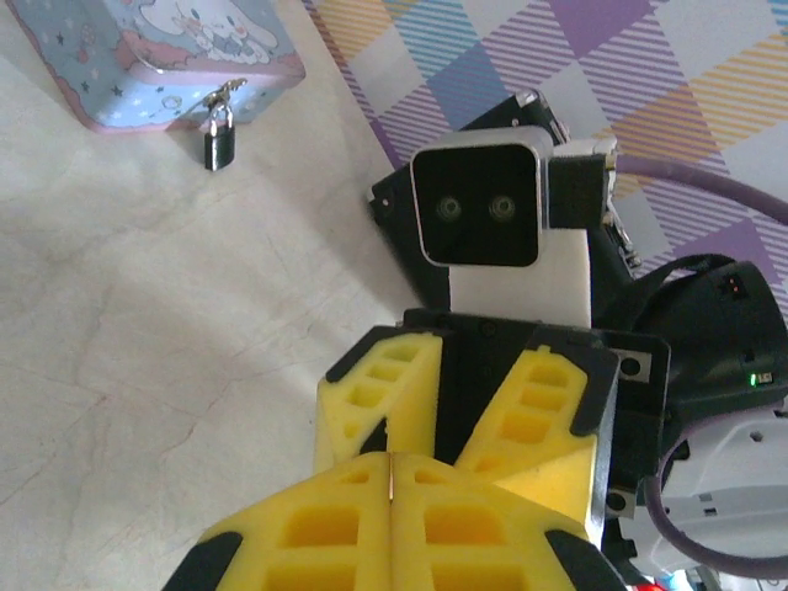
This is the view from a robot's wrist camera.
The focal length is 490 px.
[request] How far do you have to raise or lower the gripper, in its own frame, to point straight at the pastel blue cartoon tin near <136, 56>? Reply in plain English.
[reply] I'd say 7.6 centimeters up.
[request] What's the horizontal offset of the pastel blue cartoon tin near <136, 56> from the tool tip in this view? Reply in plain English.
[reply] Something like 14.4 centimeters to the left.
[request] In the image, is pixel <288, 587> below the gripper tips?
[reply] Yes.
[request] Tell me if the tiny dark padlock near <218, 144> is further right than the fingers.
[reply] no
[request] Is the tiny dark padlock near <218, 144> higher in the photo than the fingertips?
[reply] Yes.
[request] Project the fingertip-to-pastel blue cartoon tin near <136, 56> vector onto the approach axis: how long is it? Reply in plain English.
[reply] Roughly 23.9 centimeters ahead of the tips.
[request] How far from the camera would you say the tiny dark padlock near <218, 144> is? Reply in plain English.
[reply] Looks like 37.7 centimeters.
